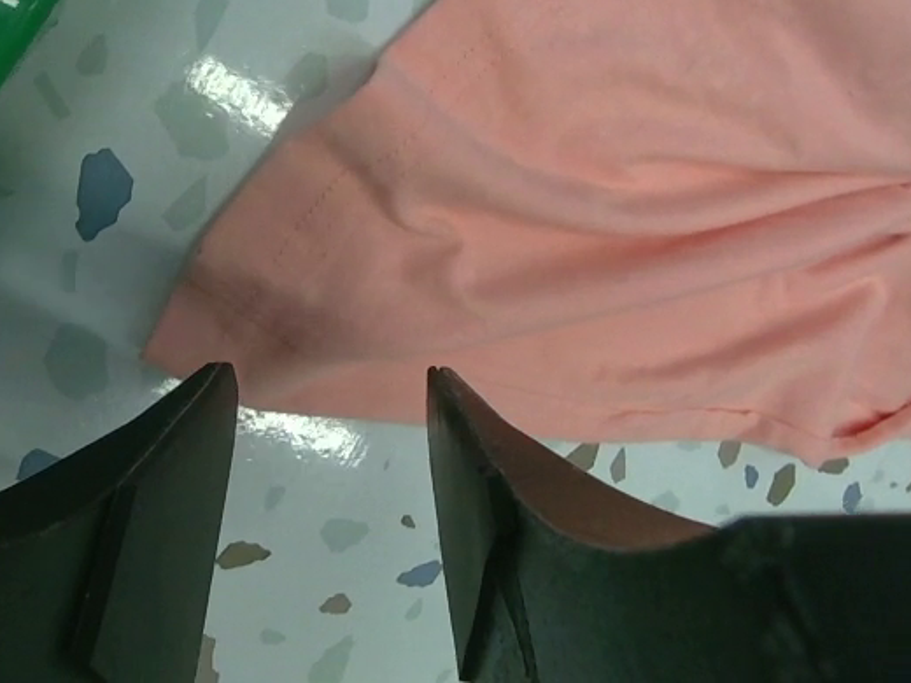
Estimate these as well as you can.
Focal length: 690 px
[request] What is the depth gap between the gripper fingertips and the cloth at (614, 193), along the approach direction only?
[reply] 7.8cm
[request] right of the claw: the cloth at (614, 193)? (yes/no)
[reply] yes
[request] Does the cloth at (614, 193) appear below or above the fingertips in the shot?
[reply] above
